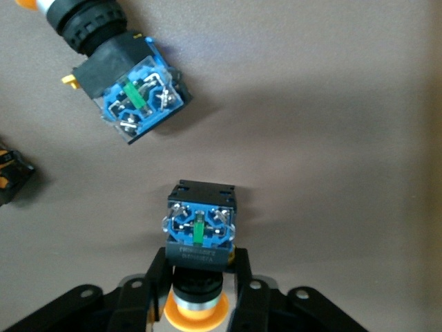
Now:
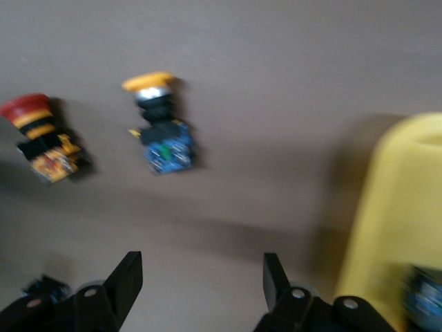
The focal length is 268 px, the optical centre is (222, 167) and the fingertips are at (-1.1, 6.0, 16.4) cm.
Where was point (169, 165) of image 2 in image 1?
[147, 114]
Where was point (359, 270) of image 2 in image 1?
out of view
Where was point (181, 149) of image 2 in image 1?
[160, 77]
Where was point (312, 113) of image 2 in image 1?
out of view
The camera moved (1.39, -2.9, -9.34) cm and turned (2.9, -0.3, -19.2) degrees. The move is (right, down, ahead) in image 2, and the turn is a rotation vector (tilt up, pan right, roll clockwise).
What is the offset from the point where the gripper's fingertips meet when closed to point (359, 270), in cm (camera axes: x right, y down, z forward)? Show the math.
In image 1: out of view, so can't triangulate
Estimated depth ≈ 20.9 cm
Right of the camera = (x − centre x) × depth / focal length = (359 − 222) × 20.9 / 268 = 10.7 cm
Down from the camera = (y − centre y) × depth / focal length = (270 − 167) × 20.9 / 268 = 8.0 cm
From the fingertips = (right, down, depth) − fingertips = (10.7, 8.0, 20.9) − (-1.1, 6.0, 16.4) = (11.8, 2.0, 4.5) cm
Would the fingertips close on that exact spot? no
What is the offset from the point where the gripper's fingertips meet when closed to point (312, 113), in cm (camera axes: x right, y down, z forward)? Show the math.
In image 1: out of view, so can't triangulate
Estimated depth ≈ 21.5 cm
Right of the camera = (x − centre x) × depth / focal length = (312 − 222) × 21.5 / 268 = 7.2 cm
Down from the camera = (y − centre y) × depth / focal length = (113 − 167) × 21.5 / 268 = -4.3 cm
From the fingertips = (right, down, depth) − fingertips = (7.2, -4.3, 21.5) − (-1.1, 6.0, 16.4) = (8.3, -10.3, 5.1) cm
Would the fingertips close on that exact spot? no
